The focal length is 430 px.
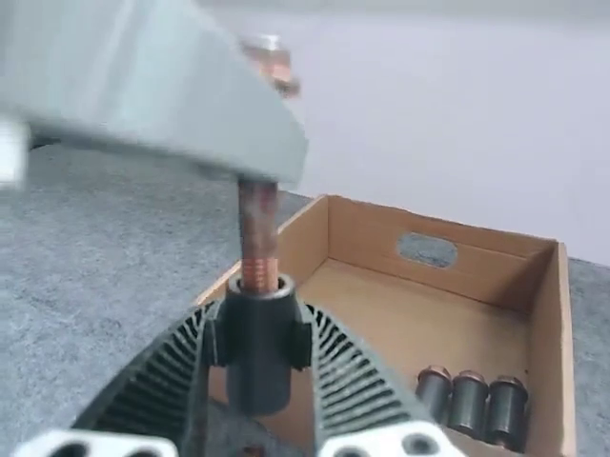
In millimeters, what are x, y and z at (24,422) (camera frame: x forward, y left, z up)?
(246, 166, -112)

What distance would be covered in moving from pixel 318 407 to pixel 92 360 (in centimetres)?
26.1

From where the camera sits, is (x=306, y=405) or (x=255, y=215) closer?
(x=255, y=215)

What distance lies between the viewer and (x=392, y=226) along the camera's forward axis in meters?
0.35

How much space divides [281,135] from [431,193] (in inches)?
15.19

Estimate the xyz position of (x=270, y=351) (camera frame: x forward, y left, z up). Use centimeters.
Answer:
(11.4, 1.1, -3.3)

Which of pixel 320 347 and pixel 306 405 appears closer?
pixel 320 347

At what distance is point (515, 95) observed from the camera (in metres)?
0.38

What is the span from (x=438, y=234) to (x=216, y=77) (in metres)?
0.29

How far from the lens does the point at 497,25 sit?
1.206 feet

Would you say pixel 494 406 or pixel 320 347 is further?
pixel 494 406

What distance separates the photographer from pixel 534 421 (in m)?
0.21

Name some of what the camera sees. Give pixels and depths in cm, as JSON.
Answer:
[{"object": "sleeve", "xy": [254, 367], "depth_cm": 11.4}]

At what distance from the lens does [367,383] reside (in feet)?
0.29

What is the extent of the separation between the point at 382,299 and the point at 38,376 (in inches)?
9.46

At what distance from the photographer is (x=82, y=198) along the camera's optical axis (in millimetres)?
520

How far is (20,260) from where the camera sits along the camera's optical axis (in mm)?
395

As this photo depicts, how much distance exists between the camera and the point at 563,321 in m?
0.21
